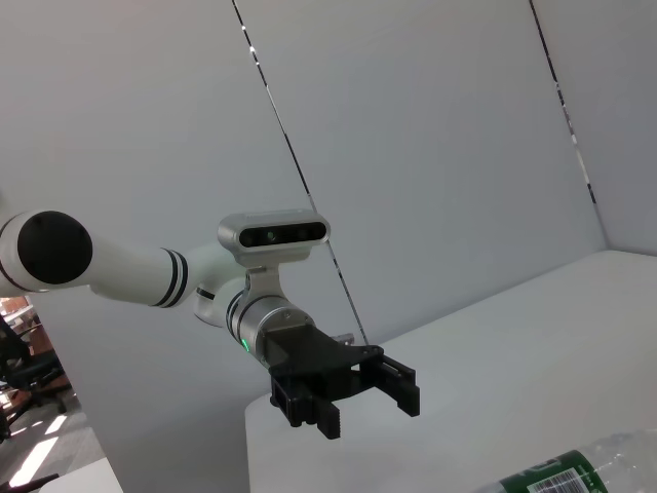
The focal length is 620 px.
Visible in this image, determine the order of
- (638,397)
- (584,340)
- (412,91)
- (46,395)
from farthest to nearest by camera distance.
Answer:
(46,395) → (412,91) → (584,340) → (638,397)

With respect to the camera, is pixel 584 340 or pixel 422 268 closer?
pixel 584 340

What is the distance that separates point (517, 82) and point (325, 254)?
14.87 inches

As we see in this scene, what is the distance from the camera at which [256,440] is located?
77.5cm

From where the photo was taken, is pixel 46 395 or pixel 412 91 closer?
pixel 412 91

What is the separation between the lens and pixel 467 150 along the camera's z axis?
928 mm

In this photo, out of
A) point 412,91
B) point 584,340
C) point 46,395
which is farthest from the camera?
point 46,395

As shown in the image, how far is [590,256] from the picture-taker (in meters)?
0.988

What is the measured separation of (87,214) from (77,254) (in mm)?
379

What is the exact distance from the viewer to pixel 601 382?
0.602 m

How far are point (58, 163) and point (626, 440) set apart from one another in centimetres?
73.5

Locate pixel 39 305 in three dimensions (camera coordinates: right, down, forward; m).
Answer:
(-0.404, 0.079, 0.856)

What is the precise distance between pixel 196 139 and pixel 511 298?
20.10 inches

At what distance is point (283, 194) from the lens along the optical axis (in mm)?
893

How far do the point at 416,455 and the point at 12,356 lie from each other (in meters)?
4.168

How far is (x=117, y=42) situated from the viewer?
81.6 cm

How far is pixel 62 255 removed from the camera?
0.487 m

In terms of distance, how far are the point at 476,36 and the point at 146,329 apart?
631 mm

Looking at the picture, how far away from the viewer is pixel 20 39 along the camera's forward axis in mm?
793

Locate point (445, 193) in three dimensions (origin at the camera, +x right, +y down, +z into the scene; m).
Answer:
(0.165, -0.082, 0.936)

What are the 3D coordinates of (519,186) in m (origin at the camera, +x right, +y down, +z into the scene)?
(0.281, -0.094, 0.950)

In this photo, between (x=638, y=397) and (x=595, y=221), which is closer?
(x=638, y=397)

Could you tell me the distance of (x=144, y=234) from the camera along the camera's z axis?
86.7 cm
